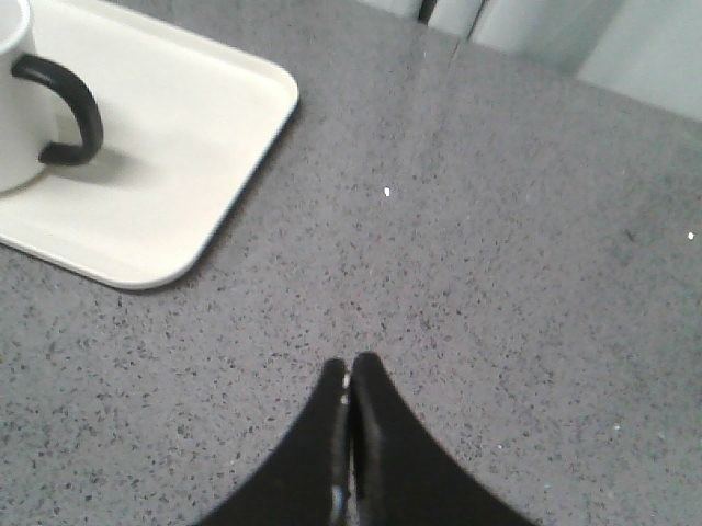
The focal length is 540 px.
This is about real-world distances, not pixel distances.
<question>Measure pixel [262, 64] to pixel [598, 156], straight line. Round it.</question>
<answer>Approximately 28 cm.</answer>
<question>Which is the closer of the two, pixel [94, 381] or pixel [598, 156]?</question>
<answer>Pixel [94, 381].</answer>
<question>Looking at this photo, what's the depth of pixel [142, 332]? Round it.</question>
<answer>Approximately 28 cm.</answer>
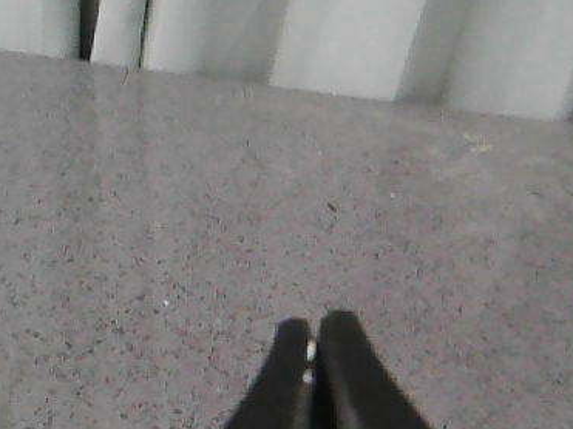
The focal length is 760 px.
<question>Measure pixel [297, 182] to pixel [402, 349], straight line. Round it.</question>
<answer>Approximately 17 cm.</answer>
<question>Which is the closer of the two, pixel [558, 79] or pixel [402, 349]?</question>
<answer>Pixel [402, 349].</answer>
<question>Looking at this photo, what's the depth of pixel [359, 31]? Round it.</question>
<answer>Approximately 67 cm.</answer>
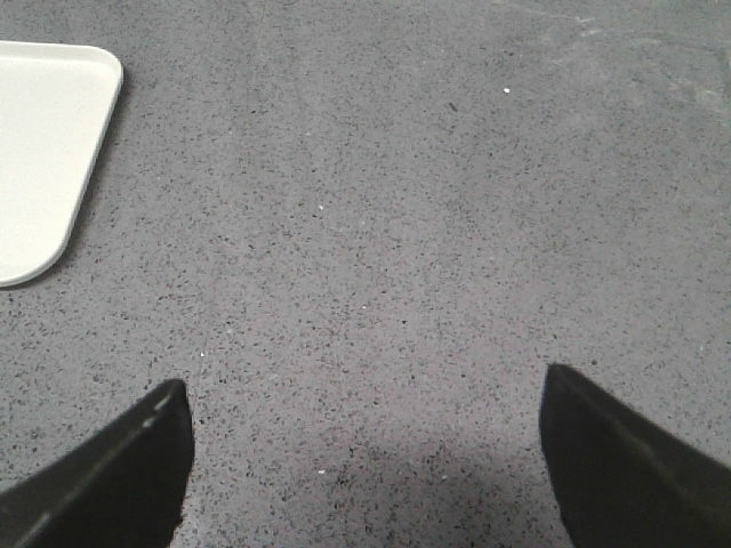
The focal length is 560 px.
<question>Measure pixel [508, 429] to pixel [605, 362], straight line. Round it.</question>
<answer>Approximately 8 cm.</answer>
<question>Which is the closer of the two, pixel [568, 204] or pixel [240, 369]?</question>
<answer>Pixel [240, 369].</answer>
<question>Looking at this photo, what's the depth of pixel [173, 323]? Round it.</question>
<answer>Approximately 34 cm.</answer>
